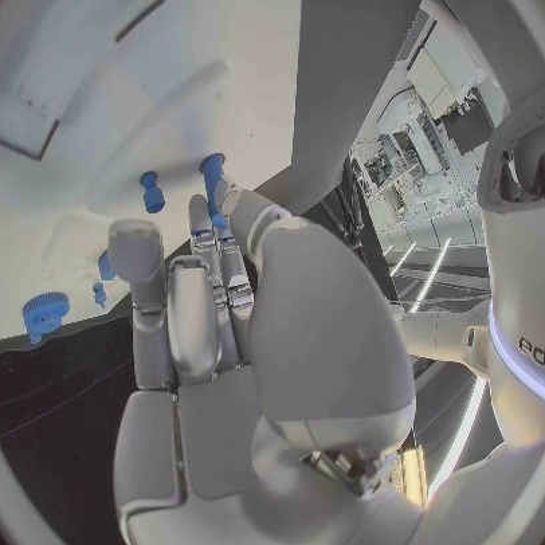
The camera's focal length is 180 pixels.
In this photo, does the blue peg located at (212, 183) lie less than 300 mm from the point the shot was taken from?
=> Yes
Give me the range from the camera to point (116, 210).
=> Somewhere near 100 mm.
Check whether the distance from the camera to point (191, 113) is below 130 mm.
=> Yes
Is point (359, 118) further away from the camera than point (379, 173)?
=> No
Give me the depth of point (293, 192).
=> Roughly 351 mm from the viewpoint.
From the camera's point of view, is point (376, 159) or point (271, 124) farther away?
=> Point (376, 159) is the farther one.
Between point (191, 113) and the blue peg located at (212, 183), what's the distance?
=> About 44 mm, straight-line.
